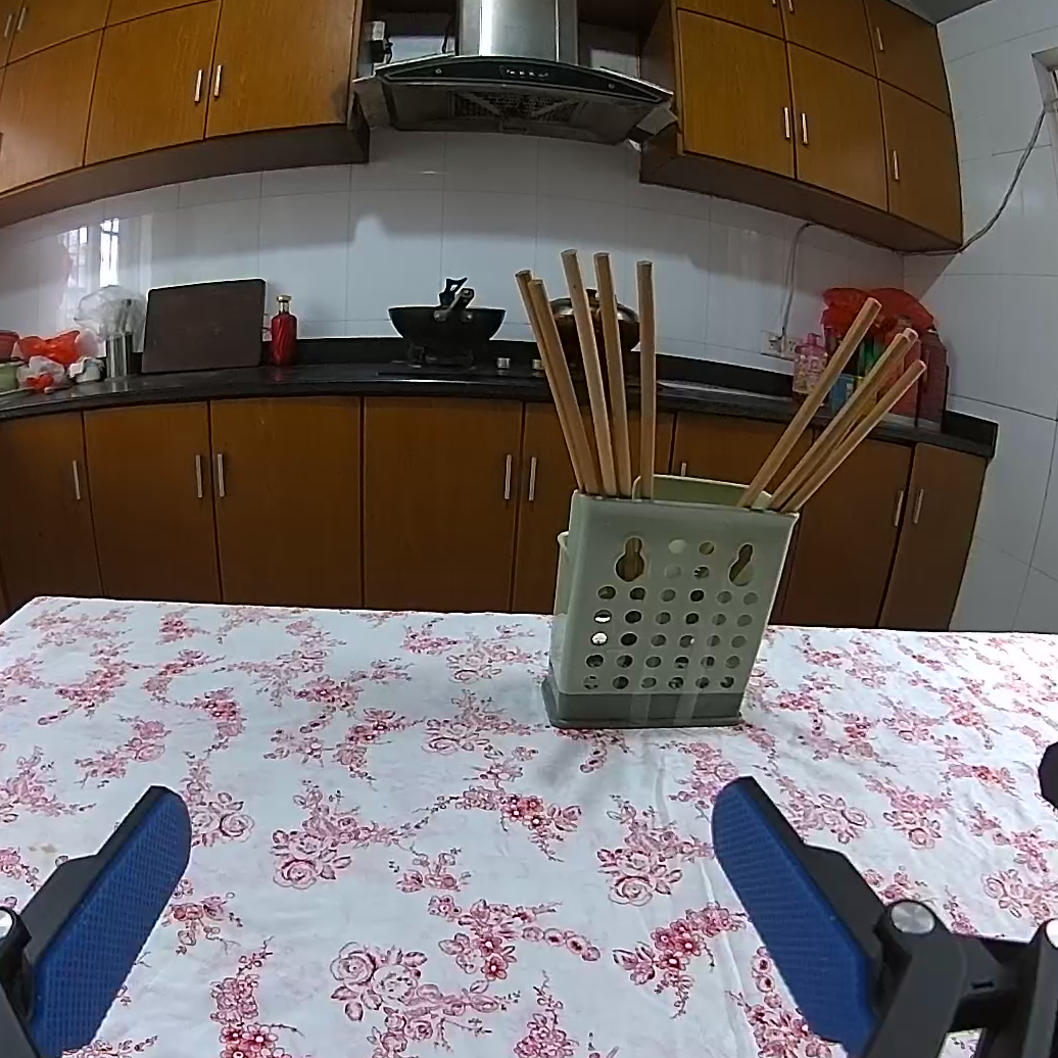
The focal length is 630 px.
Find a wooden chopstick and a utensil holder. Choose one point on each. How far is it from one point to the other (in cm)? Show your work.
Wooden chopstick: at (780, 452), depth ~ 28.7 cm
Utensil holder: at (667, 586), depth ~ 33.1 cm
Gap across the image ~ 8.6 cm
Depth gap = 33.1 - 28.7 = 4.4 cm
Distance = sqrt(gap across the image**2 + depth gap**2) = sqrt(8.6**2 + 4.4**2) = 9.7 cm
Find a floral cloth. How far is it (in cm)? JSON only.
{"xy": [457, 978], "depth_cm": 20.7}
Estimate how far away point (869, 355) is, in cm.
167.7
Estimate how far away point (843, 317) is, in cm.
168.0
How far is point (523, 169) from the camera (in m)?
1.63
